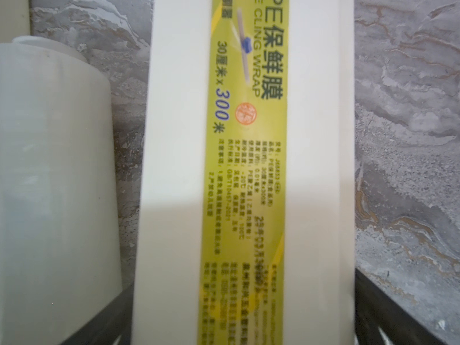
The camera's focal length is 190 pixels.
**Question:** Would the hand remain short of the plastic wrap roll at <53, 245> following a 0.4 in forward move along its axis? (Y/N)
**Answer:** Y

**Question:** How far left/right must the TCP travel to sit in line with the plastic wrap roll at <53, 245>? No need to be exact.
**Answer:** 12 cm to the left

